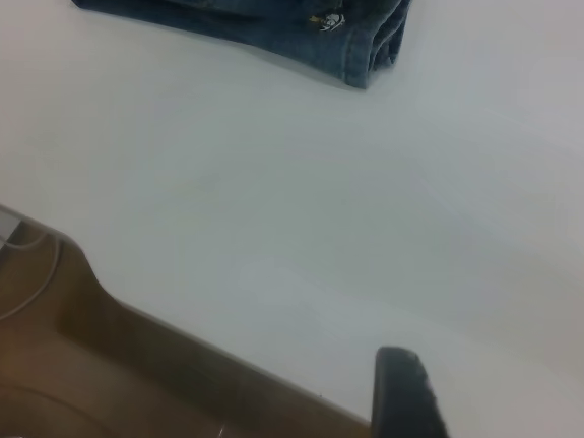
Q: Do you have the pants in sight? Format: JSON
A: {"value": true}
